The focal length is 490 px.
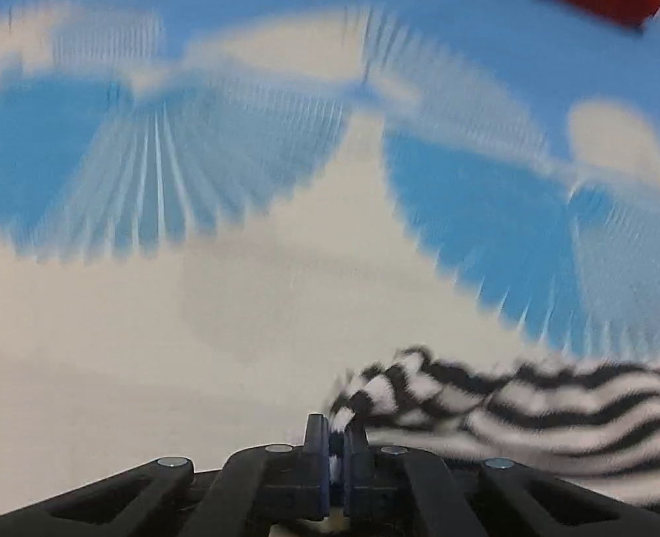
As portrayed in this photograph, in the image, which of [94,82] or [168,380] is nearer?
[168,380]

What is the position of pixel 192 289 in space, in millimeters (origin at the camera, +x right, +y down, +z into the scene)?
(-60, 9, 209)

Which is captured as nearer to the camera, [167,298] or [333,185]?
[167,298]

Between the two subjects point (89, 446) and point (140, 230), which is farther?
point (140, 230)

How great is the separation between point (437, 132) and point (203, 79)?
6.16 inches

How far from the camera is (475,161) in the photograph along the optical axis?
294mm

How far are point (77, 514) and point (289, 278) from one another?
157mm

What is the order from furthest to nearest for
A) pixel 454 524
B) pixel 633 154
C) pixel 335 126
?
pixel 633 154 → pixel 335 126 → pixel 454 524

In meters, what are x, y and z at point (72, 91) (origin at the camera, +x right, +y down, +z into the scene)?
(-0.175, -0.124, 0.287)

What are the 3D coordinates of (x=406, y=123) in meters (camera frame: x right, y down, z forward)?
(0.049, -0.094, 0.306)

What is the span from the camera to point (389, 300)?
220 millimetres

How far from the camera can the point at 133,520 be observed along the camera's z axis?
0.219 ft

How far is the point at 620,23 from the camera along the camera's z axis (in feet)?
1.94

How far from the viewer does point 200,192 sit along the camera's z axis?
24.4 cm

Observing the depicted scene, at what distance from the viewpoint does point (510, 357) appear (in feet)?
0.69

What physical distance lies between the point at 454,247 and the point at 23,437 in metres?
0.22

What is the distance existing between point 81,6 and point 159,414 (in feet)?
1.35

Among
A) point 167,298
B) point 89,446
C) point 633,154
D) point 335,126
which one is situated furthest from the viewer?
point 633,154

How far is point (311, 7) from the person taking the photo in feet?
1.32

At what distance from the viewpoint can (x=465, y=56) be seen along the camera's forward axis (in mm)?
388

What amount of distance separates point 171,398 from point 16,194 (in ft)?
0.50

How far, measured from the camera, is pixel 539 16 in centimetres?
50.8

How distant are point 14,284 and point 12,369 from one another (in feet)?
0.15
